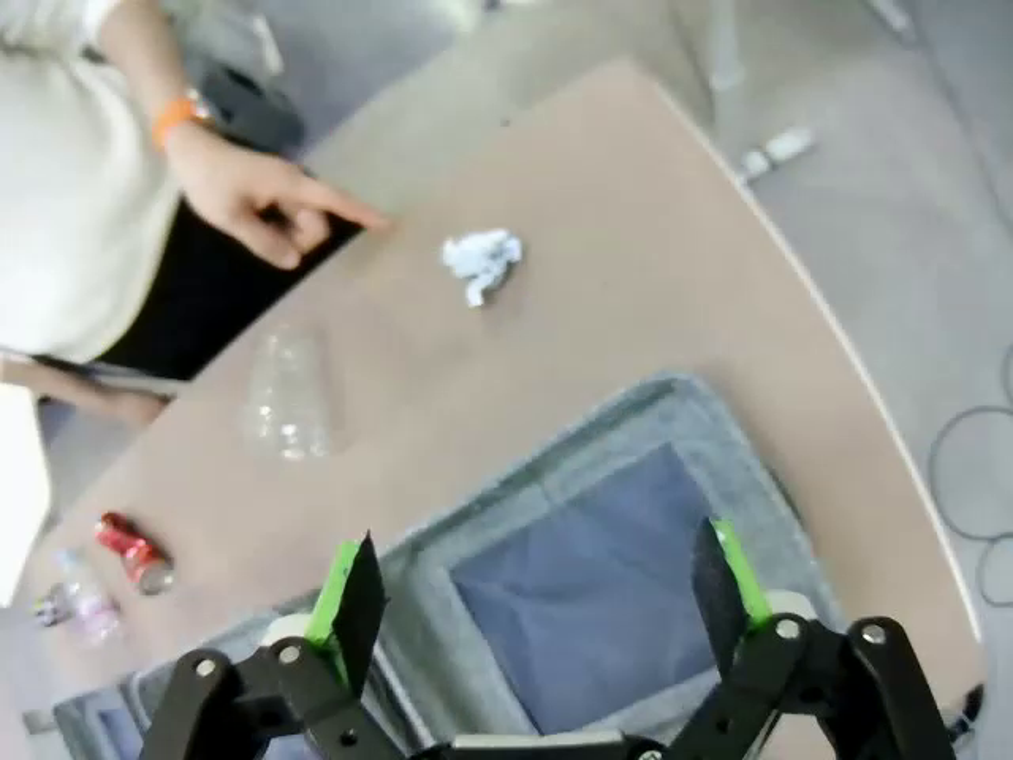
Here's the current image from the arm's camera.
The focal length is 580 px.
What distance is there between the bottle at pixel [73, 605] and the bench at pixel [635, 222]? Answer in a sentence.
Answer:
Going straight from the bottle at pixel [73, 605] to the bench at pixel [635, 222] covers 840 millimetres.
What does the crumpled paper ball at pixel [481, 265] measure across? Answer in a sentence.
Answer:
A grasp on the crumpled paper ball at pixel [481, 265] requires a jaw opening of about 58 millimetres.
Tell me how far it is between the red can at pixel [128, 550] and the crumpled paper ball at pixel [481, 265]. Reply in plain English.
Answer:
Straight-line distance, the red can at pixel [128, 550] to the crumpled paper ball at pixel [481, 265]: 531 millimetres.
